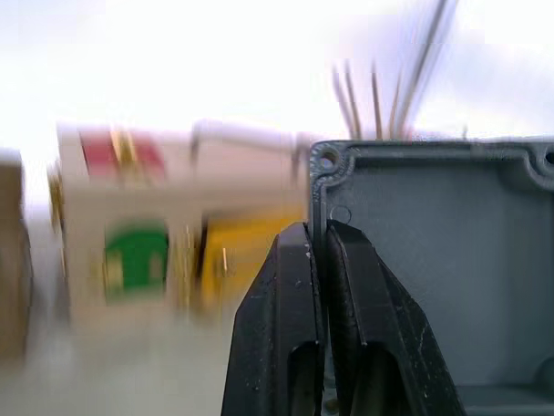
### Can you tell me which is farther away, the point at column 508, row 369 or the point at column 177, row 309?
The point at column 177, row 309

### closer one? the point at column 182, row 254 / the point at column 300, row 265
The point at column 300, row 265

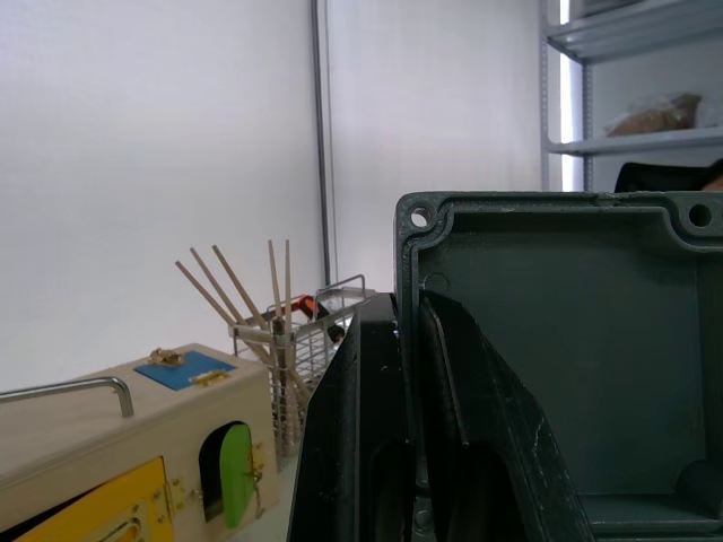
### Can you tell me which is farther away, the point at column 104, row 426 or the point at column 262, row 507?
The point at column 262, row 507

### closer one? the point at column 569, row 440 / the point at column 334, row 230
The point at column 569, row 440

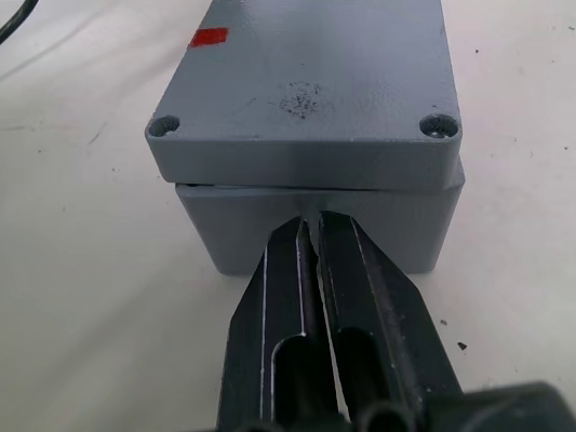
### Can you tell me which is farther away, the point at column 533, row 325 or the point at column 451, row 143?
The point at column 533, row 325

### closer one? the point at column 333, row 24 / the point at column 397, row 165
The point at column 397, row 165

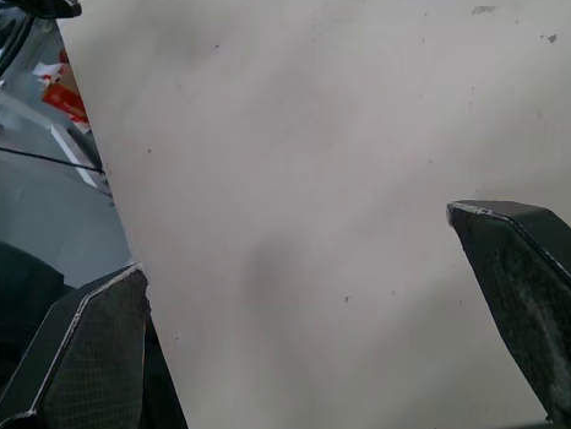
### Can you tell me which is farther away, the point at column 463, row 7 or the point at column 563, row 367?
The point at column 463, row 7

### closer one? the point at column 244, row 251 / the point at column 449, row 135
The point at column 449, row 135

